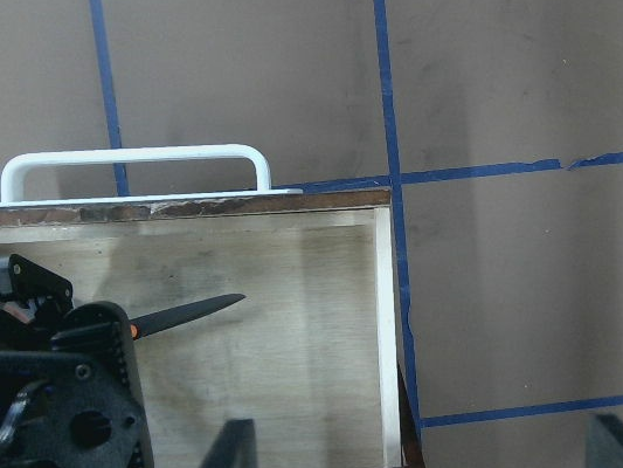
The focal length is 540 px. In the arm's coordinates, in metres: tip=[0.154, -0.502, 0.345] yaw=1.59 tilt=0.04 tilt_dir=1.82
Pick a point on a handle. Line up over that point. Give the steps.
Handle: pixel (16, 169)
Spot straight below the gripper: (384, 292)
Gap right in the image ≈ -0.229 m
Gap up in the image ≈ 0.085 m
Image right, in the arm's axes = (cos(yaw), sin(yaw)) = (cos(1.59), sin(1.59)) = (-0.019, 1.000)
Image up, in the arm's axes = (-sin(yaw), cos(yaw)) = (-1.000, -0.019)
Move = gap right × image right + gap up × image up = -0.229 × (-0.019, 1.000) + 0.085 × (-1.000, -0.019) = (-0.081, -0.231) m
Target = tip + move = (0.154, -0.502) + (-0.081, -0.231) = (0.073, -0.733) m
Distance to move = √((-0.081)² + (-0.231)²) = 0.245 m
Lined up before the move (within 0.02 m)? 0.245 ≥ 0.02, so no
